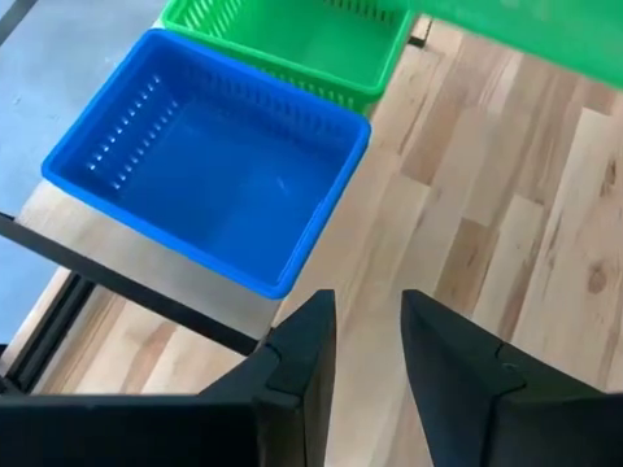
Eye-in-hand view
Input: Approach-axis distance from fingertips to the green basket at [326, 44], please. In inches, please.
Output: 11.0 in
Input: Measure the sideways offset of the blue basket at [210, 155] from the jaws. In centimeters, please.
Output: 10.0 cm left
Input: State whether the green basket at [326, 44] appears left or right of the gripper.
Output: left
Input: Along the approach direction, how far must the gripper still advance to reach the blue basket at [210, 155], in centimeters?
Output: 20.3 cm
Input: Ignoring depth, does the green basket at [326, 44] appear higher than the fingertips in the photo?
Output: yes
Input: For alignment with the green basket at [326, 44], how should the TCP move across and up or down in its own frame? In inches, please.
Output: 0.8 in left; 3.4 in up
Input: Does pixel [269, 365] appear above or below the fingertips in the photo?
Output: below
